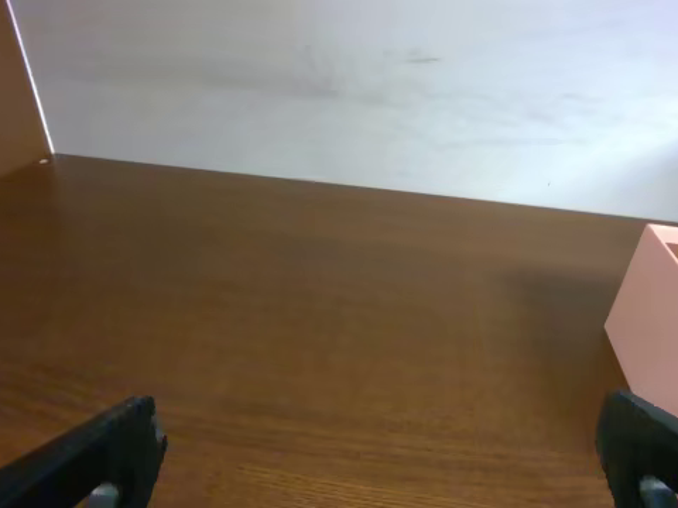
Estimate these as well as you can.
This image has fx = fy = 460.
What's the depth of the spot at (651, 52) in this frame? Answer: In this image, the depth of the spot at (651, 52) is roughly 485 millimetres.
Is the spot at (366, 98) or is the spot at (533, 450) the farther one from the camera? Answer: Between the spot at (366, 98) and the spot at (533, 450), the greater distance from the camera belongs to the spot at (366, 98).
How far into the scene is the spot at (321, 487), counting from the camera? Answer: The depth of the spot at (321, 487) is 259 millimetres.
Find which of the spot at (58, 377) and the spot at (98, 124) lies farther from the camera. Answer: Of the spot at (58, 377) and the spot at (98, 124), the one sitting further away is the spot at (98, 124).
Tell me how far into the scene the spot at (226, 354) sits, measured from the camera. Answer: Measured from the camera, the spot at (226, 354) is 351 millimetres away.
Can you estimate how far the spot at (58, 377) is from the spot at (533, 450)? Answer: distance from the spot at (533, 450) to the spot at (58, 377) is roughly 321 millimetres
